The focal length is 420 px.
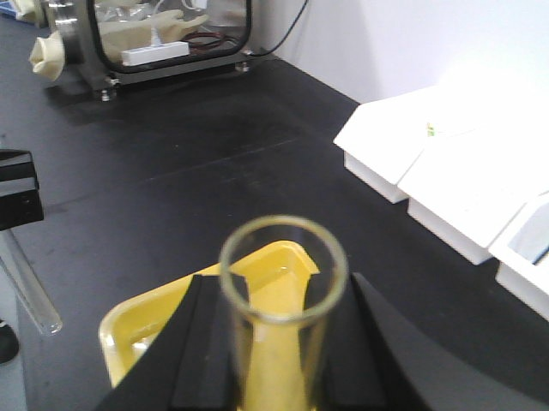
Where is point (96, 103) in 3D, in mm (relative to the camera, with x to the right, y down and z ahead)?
(-421, -209, 997)

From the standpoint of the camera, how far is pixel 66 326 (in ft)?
1.62

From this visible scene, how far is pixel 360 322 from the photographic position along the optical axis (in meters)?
0.10

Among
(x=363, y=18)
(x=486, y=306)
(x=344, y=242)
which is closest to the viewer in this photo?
(x=486, y=306)

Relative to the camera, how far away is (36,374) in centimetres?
44.7

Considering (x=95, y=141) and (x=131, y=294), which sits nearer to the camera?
(x=131, y=294)

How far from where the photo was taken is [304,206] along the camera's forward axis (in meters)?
0.69

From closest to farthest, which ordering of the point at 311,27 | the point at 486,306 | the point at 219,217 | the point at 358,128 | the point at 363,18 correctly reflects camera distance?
the point at 486,306 < the point at 219,217 < the point at 358,128 < the point at 363,18 < the point at 311,27

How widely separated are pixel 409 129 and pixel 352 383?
0.76 metres

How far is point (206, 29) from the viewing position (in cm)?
131.9

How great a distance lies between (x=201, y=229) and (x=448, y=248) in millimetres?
358

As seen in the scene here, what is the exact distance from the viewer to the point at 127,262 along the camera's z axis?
1.901 feet

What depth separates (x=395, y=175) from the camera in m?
0.64

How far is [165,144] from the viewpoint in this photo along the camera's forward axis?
0.84 m

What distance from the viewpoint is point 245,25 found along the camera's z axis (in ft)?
3.63

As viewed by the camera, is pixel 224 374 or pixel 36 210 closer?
pixel 224 374

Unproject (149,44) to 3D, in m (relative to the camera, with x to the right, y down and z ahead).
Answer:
(-0.332, -0.389, 1.116)

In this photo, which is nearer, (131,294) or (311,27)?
(131,294)

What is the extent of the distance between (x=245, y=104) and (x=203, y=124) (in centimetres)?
14.1

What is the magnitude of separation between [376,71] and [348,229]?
0.46 meters

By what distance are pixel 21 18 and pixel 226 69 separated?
2.185 feet

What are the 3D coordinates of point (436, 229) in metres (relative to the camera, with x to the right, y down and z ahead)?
(0.233, 0.055, 0.625)

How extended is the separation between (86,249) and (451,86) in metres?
0.67
